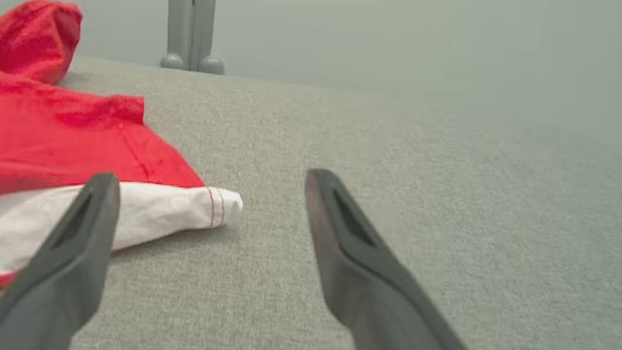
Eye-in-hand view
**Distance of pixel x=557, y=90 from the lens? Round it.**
0.86 meters

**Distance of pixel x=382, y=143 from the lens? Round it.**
0.37 meters

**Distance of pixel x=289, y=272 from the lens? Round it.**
0.24 meters

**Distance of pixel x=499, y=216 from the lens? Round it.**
0.33 meters

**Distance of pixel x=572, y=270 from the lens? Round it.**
0.31 meters

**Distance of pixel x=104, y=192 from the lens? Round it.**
0.09 meters

